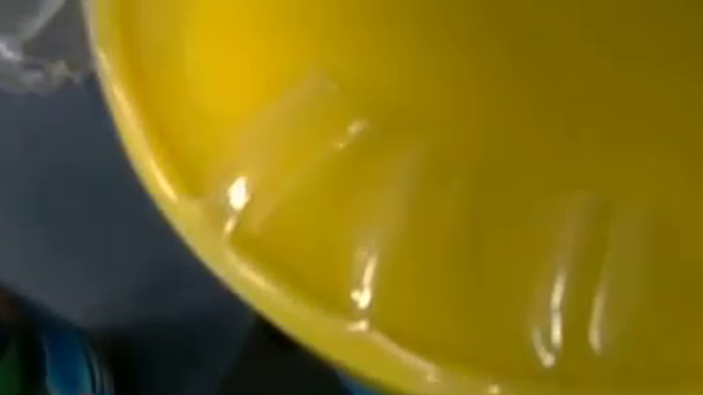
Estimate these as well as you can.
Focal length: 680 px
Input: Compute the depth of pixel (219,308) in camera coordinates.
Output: 29.7 centimetres.
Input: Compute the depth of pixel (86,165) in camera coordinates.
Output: 34.3 centimetres.
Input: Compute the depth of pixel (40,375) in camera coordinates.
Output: 21.1 centimetres.
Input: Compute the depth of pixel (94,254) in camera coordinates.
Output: 31.9 centimetres.
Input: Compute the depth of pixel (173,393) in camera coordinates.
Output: 28.4 centimetres.
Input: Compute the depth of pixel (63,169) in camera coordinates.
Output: 34.4 centimetres.
